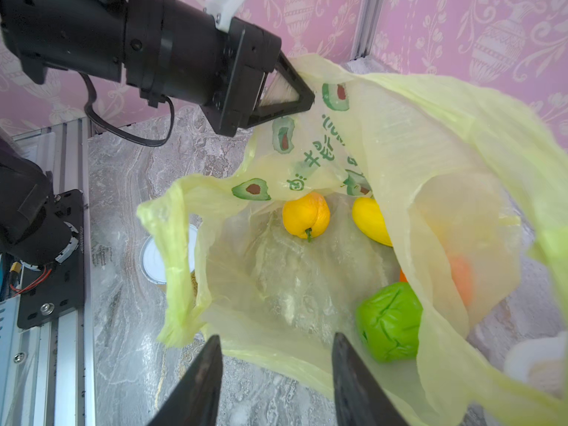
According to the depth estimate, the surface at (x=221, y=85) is 0.17 m from the camera.
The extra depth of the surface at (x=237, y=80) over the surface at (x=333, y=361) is 0.07 m.
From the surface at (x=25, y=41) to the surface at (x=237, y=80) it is 0.11 m.
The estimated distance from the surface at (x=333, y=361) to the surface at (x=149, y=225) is 0.11 m.
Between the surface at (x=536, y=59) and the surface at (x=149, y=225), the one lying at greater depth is the surface at (x=536, y=59).
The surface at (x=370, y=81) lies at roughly 0.18 m from the camera.
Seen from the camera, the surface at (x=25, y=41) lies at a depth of 0.12 m.
